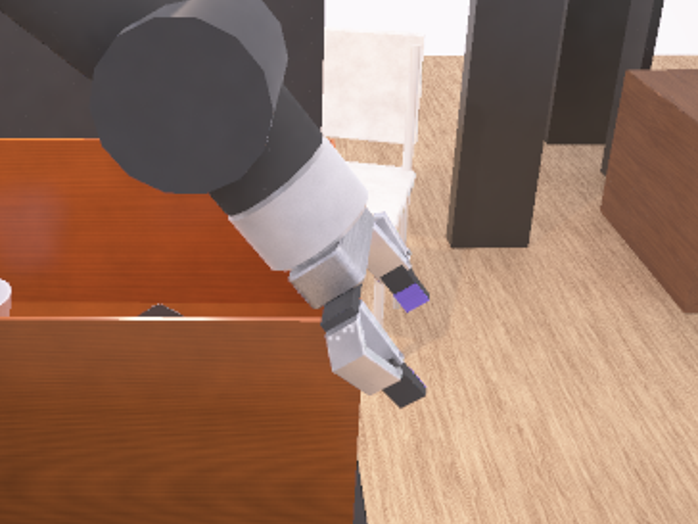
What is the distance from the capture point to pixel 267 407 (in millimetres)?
710

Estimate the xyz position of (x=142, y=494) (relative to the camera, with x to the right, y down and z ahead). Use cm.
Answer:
(-17.4, 19.6, 74.4)

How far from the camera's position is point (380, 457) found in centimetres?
217.5

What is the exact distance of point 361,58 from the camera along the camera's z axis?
8.128 ft

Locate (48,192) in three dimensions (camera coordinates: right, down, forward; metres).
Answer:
(-0.356, -0.082, 1.030)

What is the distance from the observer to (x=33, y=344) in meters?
0.67

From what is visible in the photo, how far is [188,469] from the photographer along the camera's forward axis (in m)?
0.73

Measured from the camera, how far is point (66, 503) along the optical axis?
74.4 cm

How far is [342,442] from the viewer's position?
0.73 m

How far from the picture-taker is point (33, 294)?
109.2 cm

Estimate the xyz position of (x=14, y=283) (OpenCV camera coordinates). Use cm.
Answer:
(-41.8, 2.7, 108.3)

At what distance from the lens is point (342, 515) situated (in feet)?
2.52
